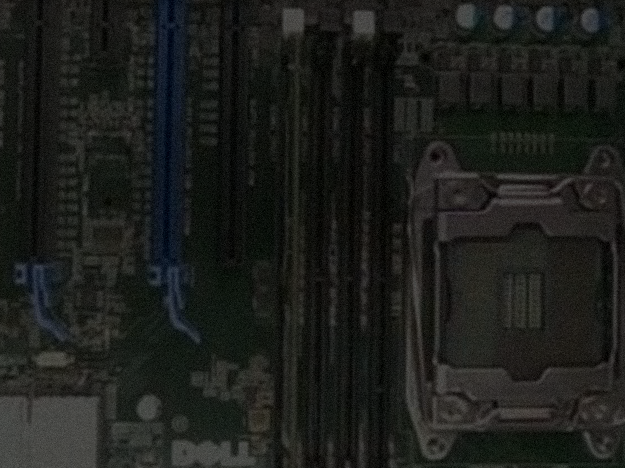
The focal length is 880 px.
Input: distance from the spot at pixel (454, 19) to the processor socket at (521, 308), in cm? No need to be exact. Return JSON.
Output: {"estimate_cm": 10}
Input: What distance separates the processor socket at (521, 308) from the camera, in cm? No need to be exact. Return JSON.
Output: {"estimate_cm": 29}
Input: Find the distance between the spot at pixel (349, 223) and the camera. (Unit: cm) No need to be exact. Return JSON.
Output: {"estimate_cm": 29}
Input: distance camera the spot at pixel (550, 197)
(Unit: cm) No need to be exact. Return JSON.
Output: {"estimate_cm": 29}
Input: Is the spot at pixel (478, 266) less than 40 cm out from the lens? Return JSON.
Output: {"estimate": true}
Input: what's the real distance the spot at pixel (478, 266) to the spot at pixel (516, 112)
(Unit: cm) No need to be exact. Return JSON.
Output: {"estimate_cm": 5}
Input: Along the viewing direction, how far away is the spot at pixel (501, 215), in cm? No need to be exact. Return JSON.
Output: {"estimate_cm": 28}
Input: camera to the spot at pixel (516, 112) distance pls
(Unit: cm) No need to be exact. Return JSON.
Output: {"estimate_cm": 29}
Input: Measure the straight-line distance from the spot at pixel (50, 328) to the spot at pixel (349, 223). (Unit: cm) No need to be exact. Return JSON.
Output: {"estimate_cm": 10}
